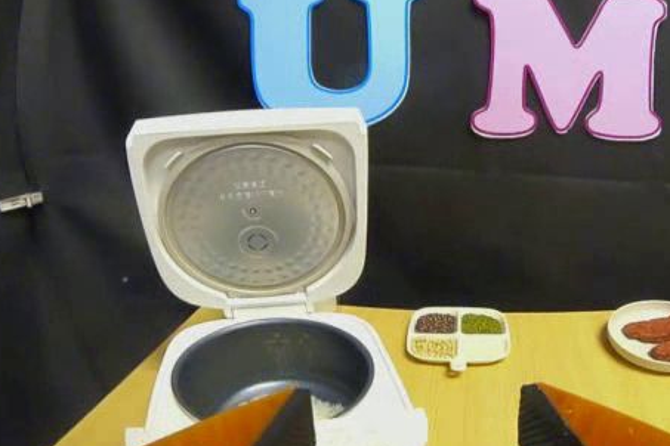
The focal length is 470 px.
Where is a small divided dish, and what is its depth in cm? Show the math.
Location: (460, 334)
Endpoints: (405, 339), (511, 339)
Span in the image = 511 − 405 = 106 px
Real span ≈ 16.2 cm
Depth = focal length × real span ÷ span in the image = 470 × 16.2 ÷ 106 = 71.8 cm
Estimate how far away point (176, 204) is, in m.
0.429
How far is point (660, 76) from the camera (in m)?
0.741
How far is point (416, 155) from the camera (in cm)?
80.4
